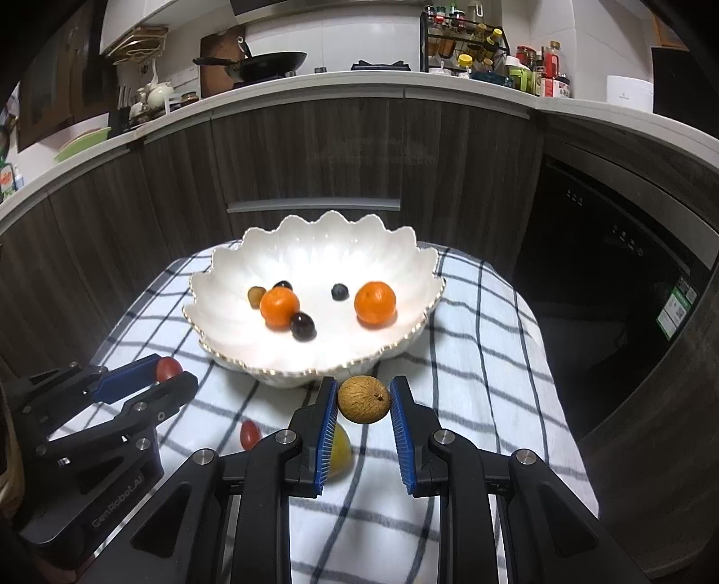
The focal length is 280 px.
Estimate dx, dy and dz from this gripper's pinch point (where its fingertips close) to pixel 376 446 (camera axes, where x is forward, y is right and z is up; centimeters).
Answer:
(7.4, 1.0, -7.3)

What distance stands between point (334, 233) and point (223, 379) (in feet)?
0.813

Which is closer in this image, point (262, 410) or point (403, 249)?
point (262, 410)

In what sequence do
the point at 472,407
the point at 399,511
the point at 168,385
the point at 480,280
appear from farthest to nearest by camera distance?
1. the point at 480,280
2. the point at 472,407
3. the point at 399,511
4. the point at 168,385

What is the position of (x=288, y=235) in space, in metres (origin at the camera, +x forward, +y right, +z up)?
(0.383, -0.108, 0.108)

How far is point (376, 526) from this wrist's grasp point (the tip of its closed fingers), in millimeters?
119

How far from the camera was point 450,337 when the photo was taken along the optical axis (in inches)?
11.42

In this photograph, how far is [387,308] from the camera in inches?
11.09

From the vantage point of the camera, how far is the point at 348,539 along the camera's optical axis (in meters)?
0.144

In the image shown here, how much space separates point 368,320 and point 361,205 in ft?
1.916

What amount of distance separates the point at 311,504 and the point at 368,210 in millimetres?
764

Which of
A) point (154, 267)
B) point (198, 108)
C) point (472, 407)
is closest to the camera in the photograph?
point (472, 407)

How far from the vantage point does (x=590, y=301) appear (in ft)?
1.387

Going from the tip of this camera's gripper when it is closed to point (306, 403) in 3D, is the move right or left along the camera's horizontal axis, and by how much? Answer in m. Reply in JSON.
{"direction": "left", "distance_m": 0.052}

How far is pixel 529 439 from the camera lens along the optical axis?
18.7 centimetres

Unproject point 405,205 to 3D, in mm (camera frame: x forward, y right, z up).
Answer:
(768, 123, 309)

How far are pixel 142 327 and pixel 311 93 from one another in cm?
68.3

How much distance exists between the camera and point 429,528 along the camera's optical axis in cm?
14.7

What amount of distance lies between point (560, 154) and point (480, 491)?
29.25 inches

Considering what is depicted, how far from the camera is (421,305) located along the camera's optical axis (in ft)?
0.900

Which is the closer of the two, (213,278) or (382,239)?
(213,278)

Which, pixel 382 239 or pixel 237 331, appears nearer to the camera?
pixel 237 331

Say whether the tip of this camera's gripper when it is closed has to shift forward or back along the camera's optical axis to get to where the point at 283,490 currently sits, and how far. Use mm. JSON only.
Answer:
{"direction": "back", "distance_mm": 73}

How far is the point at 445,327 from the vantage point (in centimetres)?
30.1

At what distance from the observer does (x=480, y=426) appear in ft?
0.672

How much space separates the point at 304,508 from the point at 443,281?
9.00 inches

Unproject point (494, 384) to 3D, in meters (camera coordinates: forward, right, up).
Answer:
(0.237, 0.125, -0.071)
